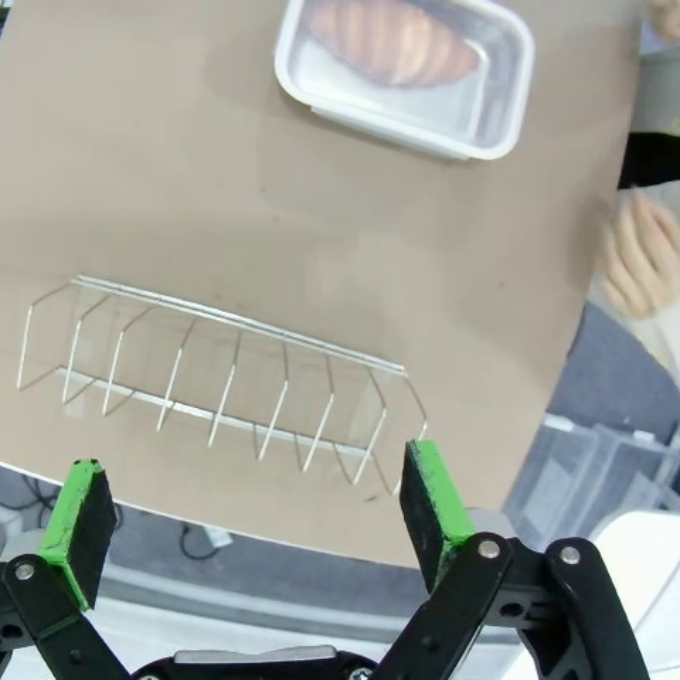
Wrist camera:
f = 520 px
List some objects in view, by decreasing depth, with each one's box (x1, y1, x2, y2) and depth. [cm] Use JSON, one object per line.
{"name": "clear plastic container", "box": [504, 415, 599, 551], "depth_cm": 139.9}
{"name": "silver wire rack", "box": [17, 276, 428, 484], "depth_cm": 45.3}
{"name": "clear plastic container", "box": [275, 0, 534, 160], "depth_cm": 36.5}
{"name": "pink striped food item", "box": [307, 0, 479, 88], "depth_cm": 33.9}

